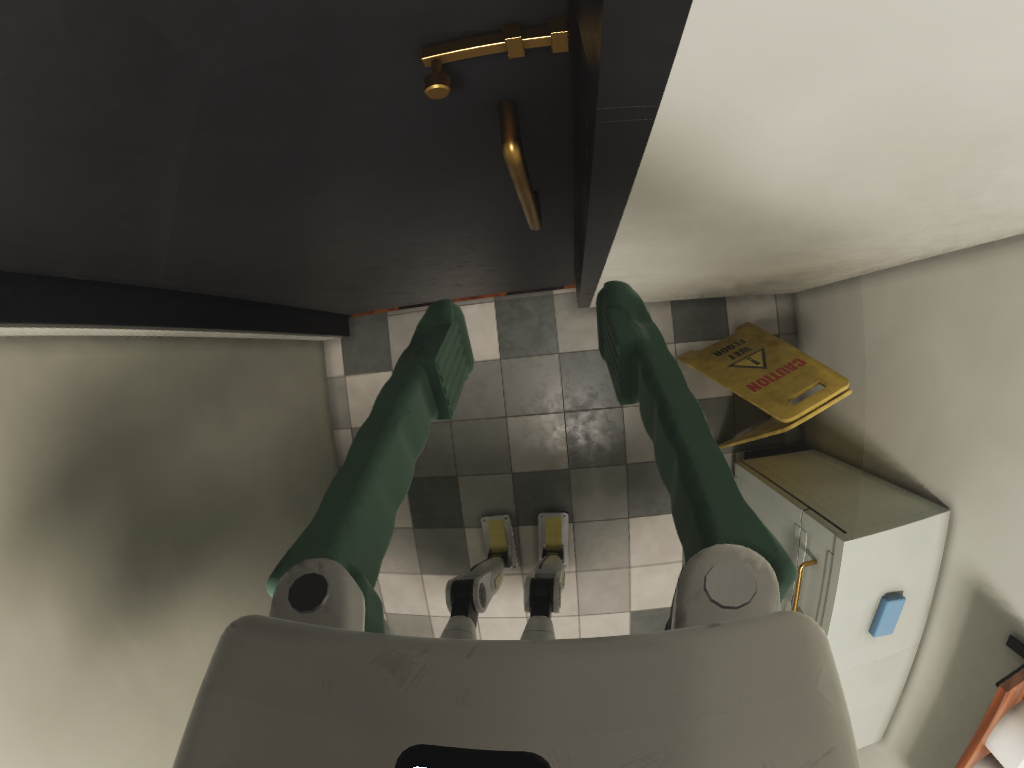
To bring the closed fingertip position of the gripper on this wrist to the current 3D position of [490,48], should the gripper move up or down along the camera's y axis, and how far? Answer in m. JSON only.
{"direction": "up", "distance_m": 0.208}

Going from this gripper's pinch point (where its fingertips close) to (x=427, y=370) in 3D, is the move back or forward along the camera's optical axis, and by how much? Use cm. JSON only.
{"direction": "back", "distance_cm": 3.1}

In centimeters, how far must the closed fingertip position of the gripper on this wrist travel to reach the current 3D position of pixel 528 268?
99.7

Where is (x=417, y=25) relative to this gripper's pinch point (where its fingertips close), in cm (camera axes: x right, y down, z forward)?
(-7.1, -21.5, 5.2)

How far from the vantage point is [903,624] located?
646 millimetres

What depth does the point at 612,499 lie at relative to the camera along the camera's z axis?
4.981 feet

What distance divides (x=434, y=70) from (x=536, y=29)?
0.076 metres

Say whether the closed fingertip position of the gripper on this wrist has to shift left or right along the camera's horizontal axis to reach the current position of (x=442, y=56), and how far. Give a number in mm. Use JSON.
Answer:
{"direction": "left", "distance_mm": 56}

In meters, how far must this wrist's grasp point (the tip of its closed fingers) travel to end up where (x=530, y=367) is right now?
1.352

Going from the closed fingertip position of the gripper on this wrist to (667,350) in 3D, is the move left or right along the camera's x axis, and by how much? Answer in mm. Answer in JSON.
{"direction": "right", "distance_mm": 39}

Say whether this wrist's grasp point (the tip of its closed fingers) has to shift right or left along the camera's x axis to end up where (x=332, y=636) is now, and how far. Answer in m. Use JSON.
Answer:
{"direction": "left", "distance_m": 0.035}

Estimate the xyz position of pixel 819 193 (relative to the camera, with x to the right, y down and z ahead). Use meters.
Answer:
(0.328, -0.203, 0.372)

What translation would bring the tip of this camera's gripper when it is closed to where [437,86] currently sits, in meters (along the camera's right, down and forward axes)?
(-0.057, -0.175, 0.075)

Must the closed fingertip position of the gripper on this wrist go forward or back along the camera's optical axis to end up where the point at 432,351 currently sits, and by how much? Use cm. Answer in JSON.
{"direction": "back", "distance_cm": 2.9}

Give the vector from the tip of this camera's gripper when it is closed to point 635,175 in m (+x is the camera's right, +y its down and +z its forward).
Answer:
(0.098, -0.158, 0.175)

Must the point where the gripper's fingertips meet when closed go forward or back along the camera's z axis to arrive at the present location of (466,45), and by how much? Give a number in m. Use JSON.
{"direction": "forward", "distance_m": 0.072}

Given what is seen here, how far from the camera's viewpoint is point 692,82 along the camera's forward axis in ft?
0.662

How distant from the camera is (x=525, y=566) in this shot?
1.578 metres

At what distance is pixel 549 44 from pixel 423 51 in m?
0.088
